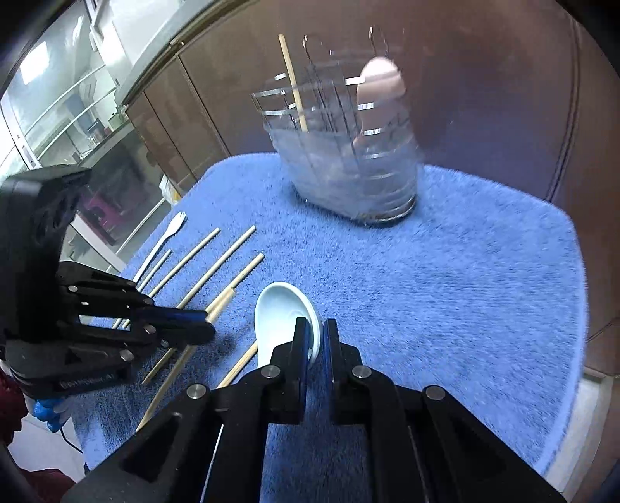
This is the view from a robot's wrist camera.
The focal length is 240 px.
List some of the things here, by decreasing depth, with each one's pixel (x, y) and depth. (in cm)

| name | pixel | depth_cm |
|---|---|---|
| metal wire basket | [342, 167] | 17.5 |
| blue towel | [478, 294] | 14.9 |

